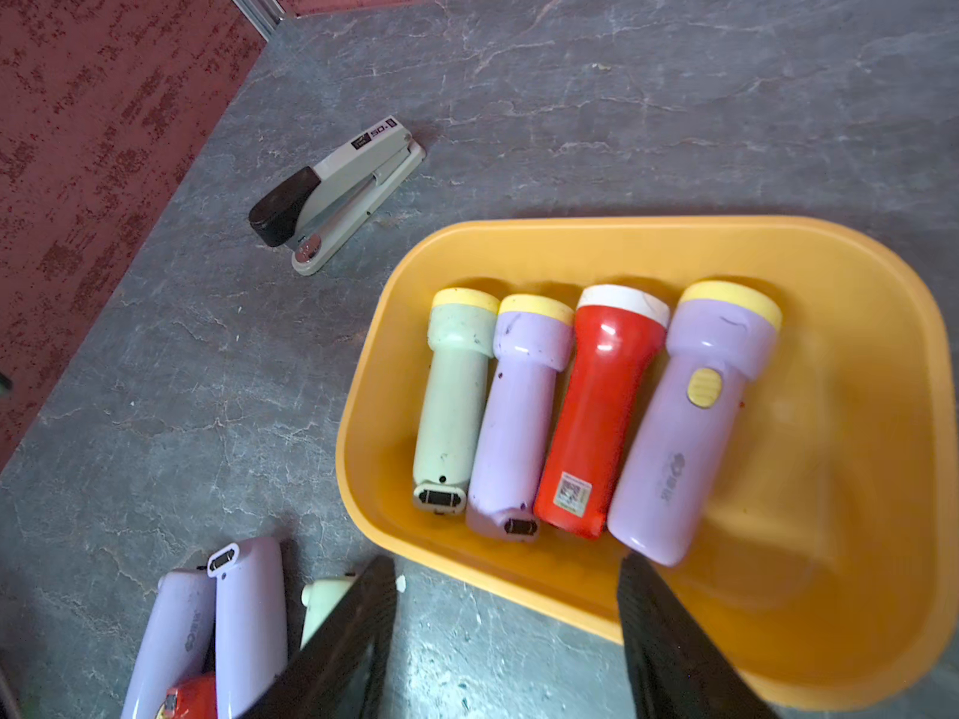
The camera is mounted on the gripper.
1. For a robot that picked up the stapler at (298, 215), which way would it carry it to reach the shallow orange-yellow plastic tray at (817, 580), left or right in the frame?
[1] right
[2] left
[1] right
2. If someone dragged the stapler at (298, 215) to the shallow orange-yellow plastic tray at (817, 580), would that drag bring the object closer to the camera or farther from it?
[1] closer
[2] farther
[1] closer
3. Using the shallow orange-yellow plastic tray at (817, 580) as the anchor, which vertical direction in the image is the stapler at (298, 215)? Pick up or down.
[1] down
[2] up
[2] up
